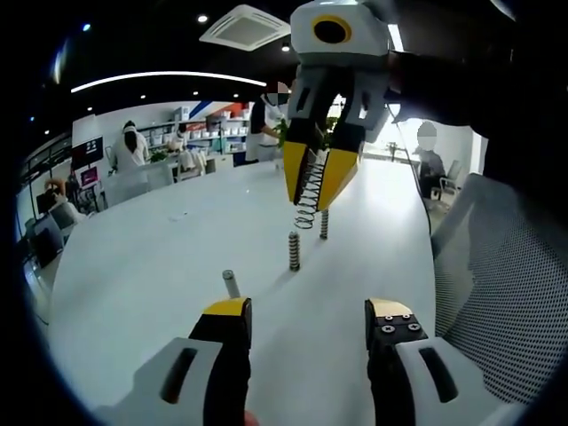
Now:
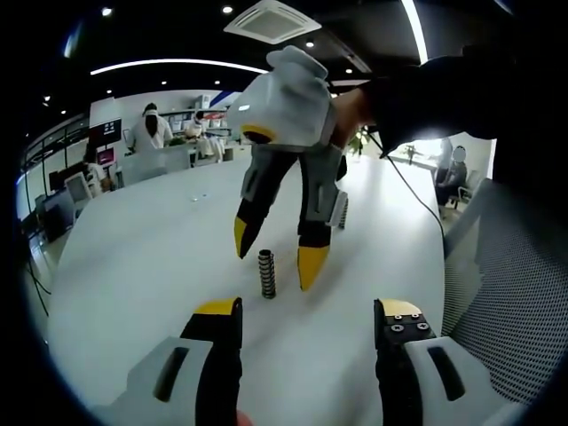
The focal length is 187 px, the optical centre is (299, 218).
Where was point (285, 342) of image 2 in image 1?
[278, 357]
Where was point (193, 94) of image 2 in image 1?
[172, 107]
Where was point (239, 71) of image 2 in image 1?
[216, 80]
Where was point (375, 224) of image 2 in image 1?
[361, 225]
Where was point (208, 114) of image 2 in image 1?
[188, 125]
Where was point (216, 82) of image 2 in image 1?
[195, 92]
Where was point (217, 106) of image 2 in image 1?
[197, 117]
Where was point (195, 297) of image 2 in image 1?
[186, 319]
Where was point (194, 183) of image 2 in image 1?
[178, 198]
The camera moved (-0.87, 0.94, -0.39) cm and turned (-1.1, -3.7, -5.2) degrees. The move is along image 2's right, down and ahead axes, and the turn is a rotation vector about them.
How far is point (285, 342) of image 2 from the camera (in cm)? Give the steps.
In image 1: (278, 357)
Lens distortion: too large to triangulate
Depth: about 14.3 cm
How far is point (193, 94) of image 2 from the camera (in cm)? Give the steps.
In image 1: (172, 107)
Lens distortion: too large to triangulate
Depth: about 291.4 cm
